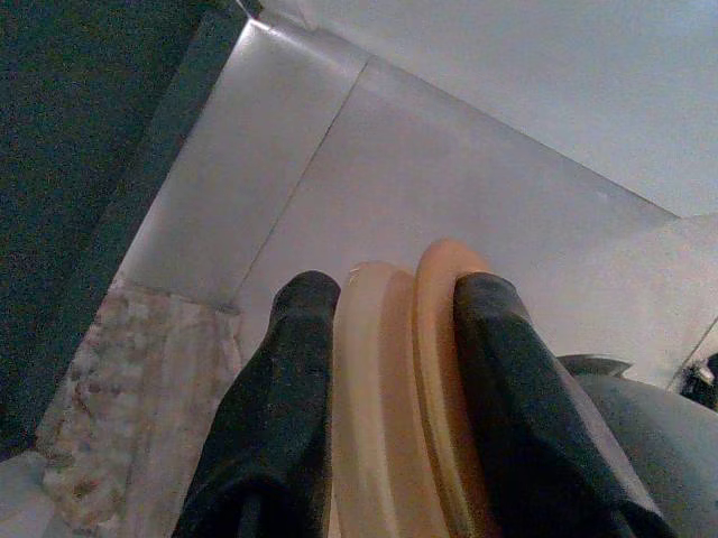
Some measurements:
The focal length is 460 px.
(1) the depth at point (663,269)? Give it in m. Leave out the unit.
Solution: 0.581
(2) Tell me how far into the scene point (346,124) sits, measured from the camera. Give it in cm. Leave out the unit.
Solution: 62.6
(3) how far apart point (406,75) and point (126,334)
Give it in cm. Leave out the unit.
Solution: 49.2
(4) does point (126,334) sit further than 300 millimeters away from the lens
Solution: Yes
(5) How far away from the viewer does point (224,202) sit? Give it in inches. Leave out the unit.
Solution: 24.5
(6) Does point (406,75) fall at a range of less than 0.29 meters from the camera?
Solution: No
